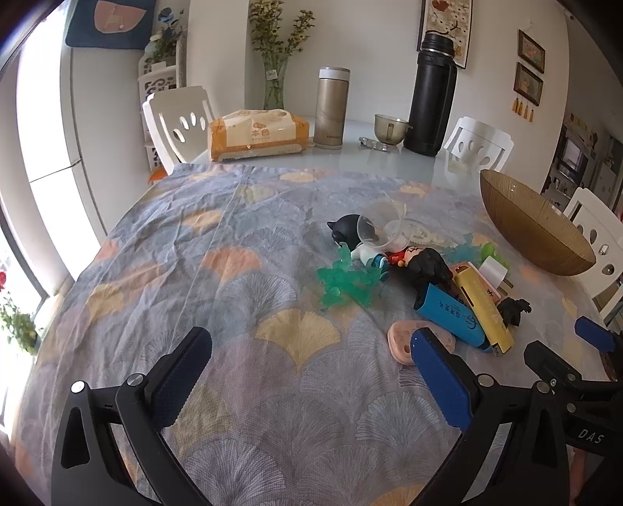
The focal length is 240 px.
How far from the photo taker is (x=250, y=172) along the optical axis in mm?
359

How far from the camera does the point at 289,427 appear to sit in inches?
4.32

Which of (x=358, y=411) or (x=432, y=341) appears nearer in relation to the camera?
(x=432, y=341)

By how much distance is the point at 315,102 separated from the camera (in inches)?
34.52

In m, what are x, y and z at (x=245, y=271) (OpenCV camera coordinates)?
(-0.053, 0.010, 0.197)

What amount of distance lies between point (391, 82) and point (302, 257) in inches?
40.97

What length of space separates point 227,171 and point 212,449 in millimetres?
376

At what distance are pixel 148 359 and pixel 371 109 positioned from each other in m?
1.139

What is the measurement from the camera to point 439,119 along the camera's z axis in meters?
0.502

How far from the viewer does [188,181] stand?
32.7 cm

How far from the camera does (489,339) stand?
0.139m

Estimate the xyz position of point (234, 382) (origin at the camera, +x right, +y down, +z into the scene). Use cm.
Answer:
(-4.5, 7.4, 12.7)

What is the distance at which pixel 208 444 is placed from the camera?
0.095 metres

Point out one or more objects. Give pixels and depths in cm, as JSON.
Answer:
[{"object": "dark-haired doll", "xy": [425, 267], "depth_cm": 16.7}]

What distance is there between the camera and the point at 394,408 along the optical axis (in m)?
0.120

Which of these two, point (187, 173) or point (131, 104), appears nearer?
point (187, 173)

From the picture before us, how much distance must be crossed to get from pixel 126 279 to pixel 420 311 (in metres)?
0.253

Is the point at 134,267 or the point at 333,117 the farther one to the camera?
the point at 333,117
